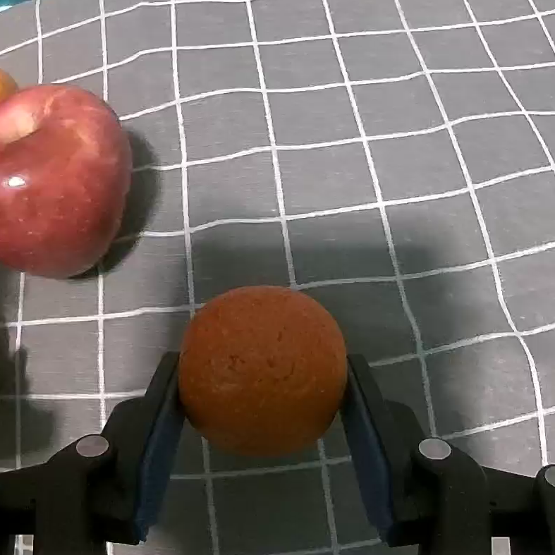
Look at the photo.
**Question:** I'm trying to figure out which is smaller in real life, the big orange-red round fruit seen at (262, 362) or the large red apple seen at (42, 171). Which is it?
a) the large red apple
b) the big orange-red round fruit
**Answer:** b)

**Question:** Which way, left or right, should the large red apple seen at (42, 171) be dragged across the image to reach the big orange-red round fruit seen at (262, 362)?
a) right
b) left
**Answer:** a)

**Question:** Which way, up or down in the image, would the big orange-red round fruit seen at (262, 362) have to slide to end up at the large red apple seen at (42, 171)?
a) up
b) down
**Answer:** a)

